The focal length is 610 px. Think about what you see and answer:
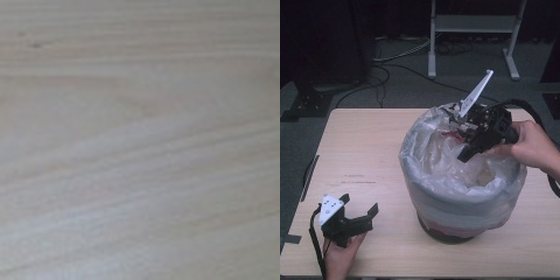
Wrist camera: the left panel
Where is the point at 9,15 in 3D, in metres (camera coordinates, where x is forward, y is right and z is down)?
(0.236, -0.052, -0.050)

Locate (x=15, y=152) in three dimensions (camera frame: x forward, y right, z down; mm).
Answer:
(188, -39, 4)

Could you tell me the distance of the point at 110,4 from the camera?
26.1 centimetres

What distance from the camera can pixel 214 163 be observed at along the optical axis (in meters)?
0.21

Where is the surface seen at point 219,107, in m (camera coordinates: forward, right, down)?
(0.229, 0.029, -0.012)

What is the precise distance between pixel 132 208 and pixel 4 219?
1.51 inches

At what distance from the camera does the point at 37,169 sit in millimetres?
185

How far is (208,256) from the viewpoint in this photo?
0.18 m

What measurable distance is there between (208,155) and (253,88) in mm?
47

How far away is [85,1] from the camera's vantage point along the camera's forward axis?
0.845 ft

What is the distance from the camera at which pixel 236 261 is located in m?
0.18

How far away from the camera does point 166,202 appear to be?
189 millimetres

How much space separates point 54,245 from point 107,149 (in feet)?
0.14

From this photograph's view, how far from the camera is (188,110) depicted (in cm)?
22.3

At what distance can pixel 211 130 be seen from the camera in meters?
0.22

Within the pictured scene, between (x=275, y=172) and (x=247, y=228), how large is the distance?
0.03m
